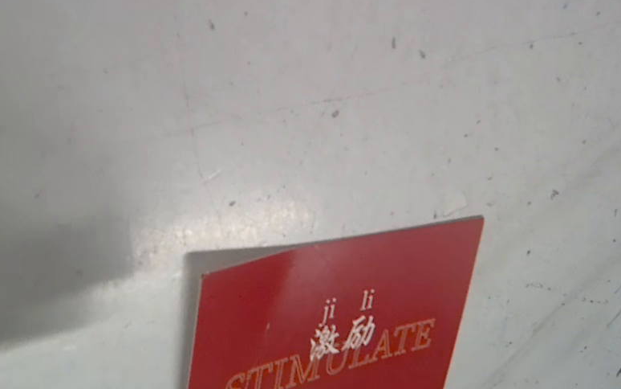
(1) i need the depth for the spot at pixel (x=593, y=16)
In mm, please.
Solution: The depth is 172mm.
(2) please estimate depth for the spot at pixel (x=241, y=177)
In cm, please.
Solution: About 11.7cm.
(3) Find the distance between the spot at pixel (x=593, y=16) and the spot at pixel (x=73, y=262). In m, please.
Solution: It's about 0.157m.
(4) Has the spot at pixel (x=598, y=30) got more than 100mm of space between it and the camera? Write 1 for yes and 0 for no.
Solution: 1
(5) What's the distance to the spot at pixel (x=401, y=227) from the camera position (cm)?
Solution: Its depth is about 15.7cm.
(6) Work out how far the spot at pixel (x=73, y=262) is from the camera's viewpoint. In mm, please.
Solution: The spot at pixel (x=73, y=262) sits about 99mm away.
